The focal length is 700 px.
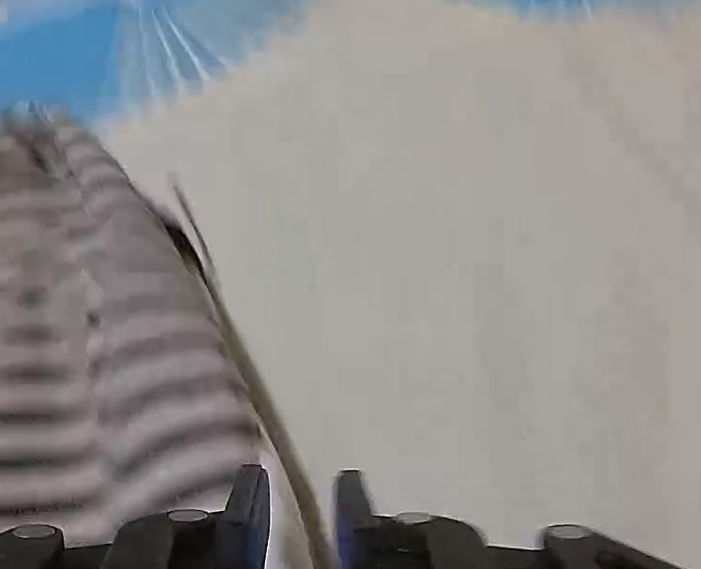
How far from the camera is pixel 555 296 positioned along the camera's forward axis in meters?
0.26

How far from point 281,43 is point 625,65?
18.2cm

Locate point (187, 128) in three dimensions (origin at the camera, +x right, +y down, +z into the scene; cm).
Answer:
(-8.1, -7.9, 34.1)

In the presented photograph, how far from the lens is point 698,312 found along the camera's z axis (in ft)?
0.81

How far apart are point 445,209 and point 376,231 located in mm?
30

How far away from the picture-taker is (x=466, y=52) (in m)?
0.34

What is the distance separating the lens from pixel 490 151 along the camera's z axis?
30.3cm

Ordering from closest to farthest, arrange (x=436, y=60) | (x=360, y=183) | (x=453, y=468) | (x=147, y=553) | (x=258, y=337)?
(x=147, y=553) < (x=453, y=468) < (x=258, y=337) < (x=360, y=183) < (x=436, y=60)

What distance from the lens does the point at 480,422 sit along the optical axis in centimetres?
23.7

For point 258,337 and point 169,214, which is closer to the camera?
point 258,337

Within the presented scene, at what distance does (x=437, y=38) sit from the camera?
35.2 cm

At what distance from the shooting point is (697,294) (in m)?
0.25

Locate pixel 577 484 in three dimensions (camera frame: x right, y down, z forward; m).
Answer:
(0.076, 0.065, 0.219)

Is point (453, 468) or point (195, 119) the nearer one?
point (453, 468)

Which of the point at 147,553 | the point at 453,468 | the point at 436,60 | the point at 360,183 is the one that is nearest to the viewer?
the point at 147,553

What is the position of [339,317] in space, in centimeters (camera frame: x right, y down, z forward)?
(-0.4, 1.3, 26.8)

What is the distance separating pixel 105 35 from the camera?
406 mm

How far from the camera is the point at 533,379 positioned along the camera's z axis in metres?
0.24

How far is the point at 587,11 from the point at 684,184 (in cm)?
12.8

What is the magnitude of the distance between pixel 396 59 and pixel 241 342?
17.1 cm

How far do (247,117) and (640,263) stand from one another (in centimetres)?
19.6

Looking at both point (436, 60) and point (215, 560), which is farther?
point (436, 60)

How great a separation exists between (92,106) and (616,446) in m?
0.32
